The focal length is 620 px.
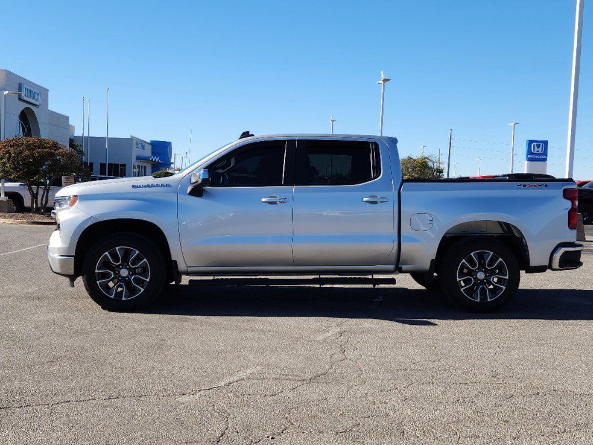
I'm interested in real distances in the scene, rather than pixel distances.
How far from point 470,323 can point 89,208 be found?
4.44 m

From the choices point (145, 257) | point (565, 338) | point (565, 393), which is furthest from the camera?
point (145, 257)

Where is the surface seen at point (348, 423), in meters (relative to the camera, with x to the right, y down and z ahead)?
(0.32, 1.23, 3.81)

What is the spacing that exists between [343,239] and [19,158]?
18.6 metres

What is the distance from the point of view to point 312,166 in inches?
287

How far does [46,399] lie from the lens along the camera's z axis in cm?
421

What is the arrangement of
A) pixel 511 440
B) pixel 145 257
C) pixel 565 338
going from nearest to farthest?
1. pixel 511 440
2. pixel 565 338
3. pixel 145 257

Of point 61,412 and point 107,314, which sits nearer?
point 61,412

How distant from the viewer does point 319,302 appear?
7827mm

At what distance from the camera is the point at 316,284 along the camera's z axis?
7.17 meters

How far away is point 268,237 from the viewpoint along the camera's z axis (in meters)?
7.09

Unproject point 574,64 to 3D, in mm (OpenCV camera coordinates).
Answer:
(7614, -4324, 16716)

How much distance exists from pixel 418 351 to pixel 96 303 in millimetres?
3887

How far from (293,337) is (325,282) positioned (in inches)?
54.0

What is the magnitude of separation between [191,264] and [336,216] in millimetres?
1753

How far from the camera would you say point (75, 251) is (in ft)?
23.9

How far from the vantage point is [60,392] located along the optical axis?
4356 millimetres

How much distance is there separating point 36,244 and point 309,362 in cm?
1126

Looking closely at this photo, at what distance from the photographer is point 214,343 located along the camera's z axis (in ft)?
18.8

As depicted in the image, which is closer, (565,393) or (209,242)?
(565,393)

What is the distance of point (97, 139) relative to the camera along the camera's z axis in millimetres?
79124

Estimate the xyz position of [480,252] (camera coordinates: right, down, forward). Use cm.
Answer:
(215, 35, 718)
